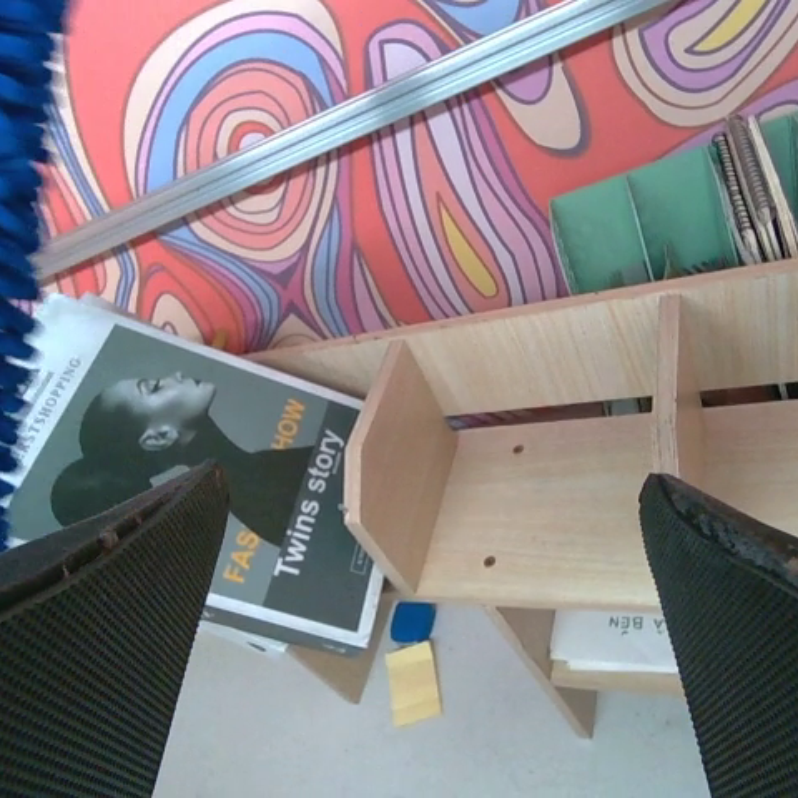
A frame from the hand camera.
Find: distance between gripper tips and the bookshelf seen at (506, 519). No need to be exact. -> About 31 centimeters
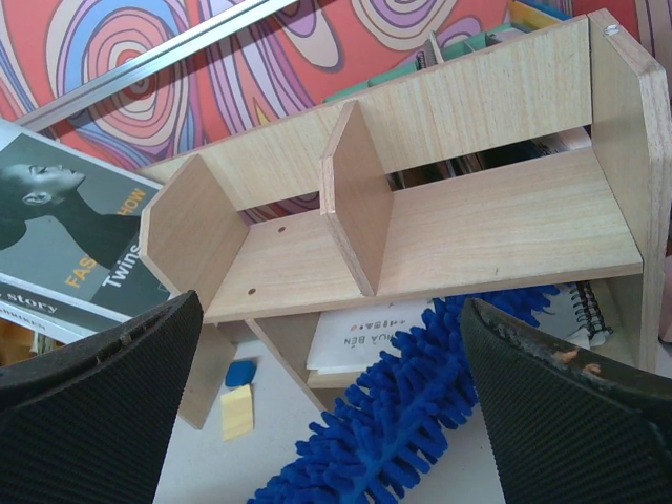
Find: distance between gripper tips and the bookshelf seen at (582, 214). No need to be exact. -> About 25 centimeters
